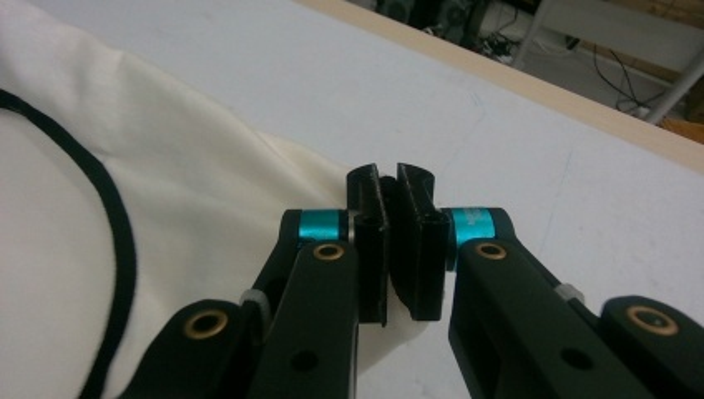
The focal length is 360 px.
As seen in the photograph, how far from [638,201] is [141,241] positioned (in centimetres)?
30.7

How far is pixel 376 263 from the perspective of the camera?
0.084 meters

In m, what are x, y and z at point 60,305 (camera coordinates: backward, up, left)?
(-0.152, -0.045, 0.123)

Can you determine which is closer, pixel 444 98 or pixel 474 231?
pixel 474 231

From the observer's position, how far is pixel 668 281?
0.203 m

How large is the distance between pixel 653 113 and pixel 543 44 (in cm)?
59.9

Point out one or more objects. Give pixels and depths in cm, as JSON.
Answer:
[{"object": "pale fabric", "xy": [168, 167], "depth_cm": 18.5}]

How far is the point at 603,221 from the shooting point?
0.747ft

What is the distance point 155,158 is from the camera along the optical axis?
0.613ft

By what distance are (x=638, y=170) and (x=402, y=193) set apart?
10.36 inches

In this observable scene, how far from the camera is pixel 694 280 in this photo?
0.206 m

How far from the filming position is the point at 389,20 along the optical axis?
0.390 metres

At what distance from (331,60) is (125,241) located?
0.721 feet

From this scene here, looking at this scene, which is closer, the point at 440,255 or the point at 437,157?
the point at 440,255

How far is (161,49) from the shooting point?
11.60 inches

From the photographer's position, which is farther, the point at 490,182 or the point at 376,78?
the point at 376,78

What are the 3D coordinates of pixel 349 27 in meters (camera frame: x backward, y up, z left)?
(-0.364, 0.173, 0.002)

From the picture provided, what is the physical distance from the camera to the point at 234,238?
17.1 centimetres
